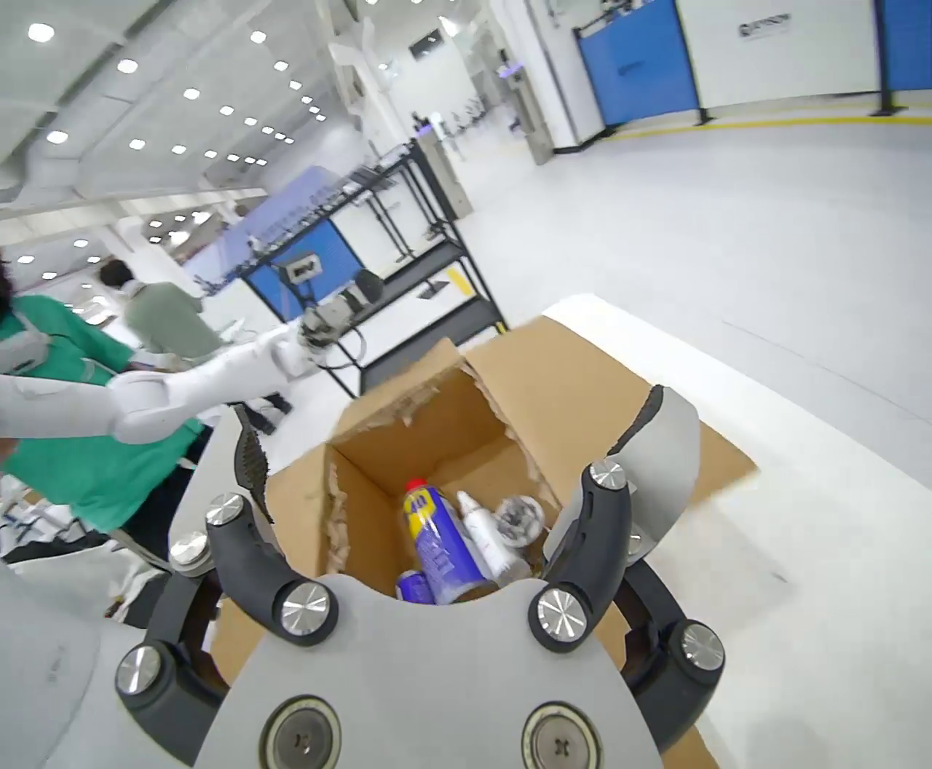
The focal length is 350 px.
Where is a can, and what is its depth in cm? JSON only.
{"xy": [437, 539], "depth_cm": 39.7}
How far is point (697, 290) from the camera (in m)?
1.448
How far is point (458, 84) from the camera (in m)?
4.900
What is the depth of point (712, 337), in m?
1.247
